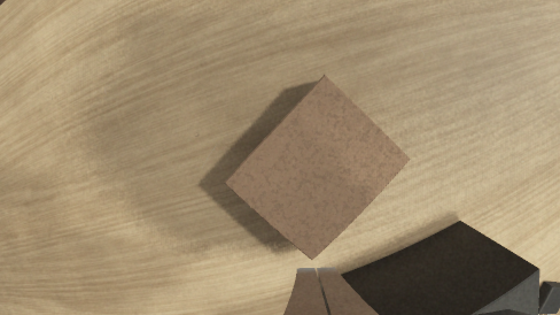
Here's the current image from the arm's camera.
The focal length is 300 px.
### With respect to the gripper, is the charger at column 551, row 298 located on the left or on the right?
Right.

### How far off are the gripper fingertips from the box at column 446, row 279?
Around 7.3cm.

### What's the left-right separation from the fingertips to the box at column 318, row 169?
Right 0.5cm.

